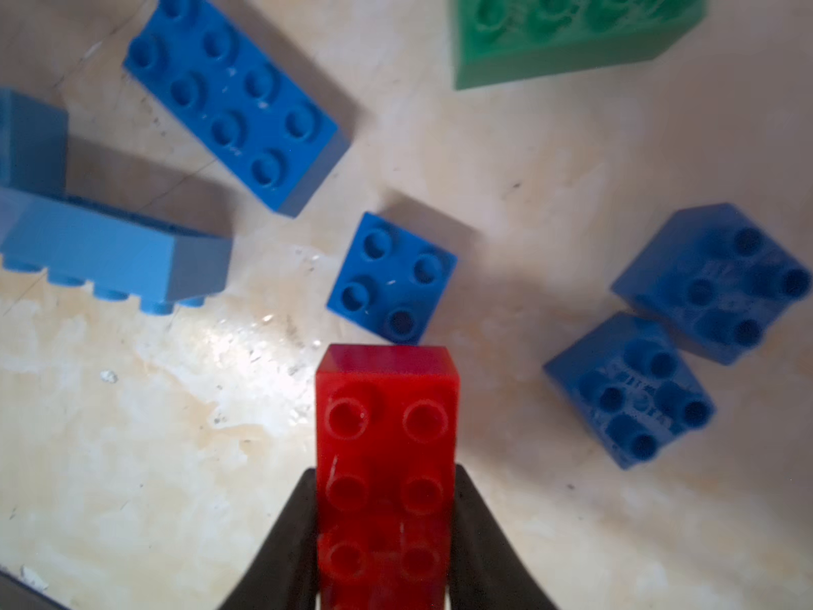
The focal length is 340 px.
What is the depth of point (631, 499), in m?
0.12
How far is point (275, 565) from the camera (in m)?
0.06
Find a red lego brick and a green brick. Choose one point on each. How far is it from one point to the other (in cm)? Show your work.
Red lego brick: pixel (384, 388), depth ≈ 7.5 cm
Green brick: pixel (517, 39), depth ≈ 9.4 cm
Gap across the image ≈ 9.3 cm
Depth gap = 9.4 - 7.5 = 1.9 cm
Straight-line distance = sqrt(gap across the image^2 + depth gap^2) = sqrt(9.3^2 + 1.9^2) = 9.5 cm
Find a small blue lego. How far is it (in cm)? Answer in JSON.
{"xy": [713, 280], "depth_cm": 9.3}
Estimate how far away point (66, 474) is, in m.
0.15
